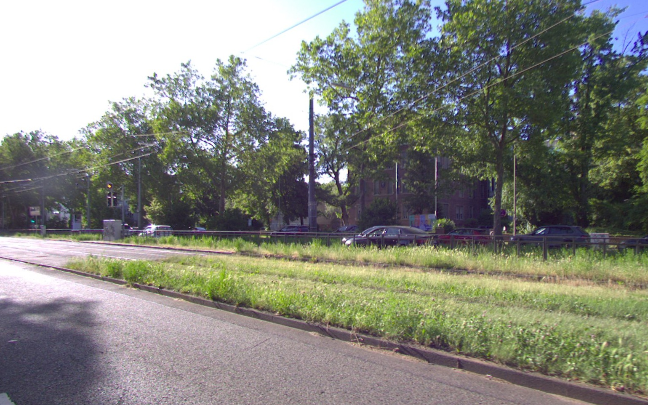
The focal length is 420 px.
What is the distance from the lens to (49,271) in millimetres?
14276

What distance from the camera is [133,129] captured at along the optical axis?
49.9 m

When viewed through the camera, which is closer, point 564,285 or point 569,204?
point 564,285

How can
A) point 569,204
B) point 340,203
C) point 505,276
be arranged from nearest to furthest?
1. point 505,276
2. point 569,204
3. point 340,203

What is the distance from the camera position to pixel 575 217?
42.7 metres

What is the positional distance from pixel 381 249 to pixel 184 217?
123 ft

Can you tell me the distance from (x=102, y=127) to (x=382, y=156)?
4605cm

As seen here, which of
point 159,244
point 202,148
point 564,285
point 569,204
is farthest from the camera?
point 202,148

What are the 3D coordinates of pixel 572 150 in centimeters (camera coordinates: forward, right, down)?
(3820, 2316, -468)

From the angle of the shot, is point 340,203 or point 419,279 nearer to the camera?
point 419,279

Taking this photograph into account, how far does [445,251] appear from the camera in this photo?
13521 mm

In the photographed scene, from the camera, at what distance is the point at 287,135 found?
45.8 meters

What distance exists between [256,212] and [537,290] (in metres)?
63.2

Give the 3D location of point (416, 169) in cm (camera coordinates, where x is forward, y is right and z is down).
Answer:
(5517, 1223, -416)

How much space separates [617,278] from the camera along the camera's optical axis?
892 cm

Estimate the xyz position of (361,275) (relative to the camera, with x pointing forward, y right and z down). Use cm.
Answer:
(1019, 93, 175)

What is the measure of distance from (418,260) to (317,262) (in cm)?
394

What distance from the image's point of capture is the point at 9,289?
10.5 meters

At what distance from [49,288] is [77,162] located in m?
64.8

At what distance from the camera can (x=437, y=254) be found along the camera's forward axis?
1285 centimetres

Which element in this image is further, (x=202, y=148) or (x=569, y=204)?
(x=202, y=148)

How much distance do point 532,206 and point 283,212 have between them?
1227 inches

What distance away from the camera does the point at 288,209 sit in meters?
57.0
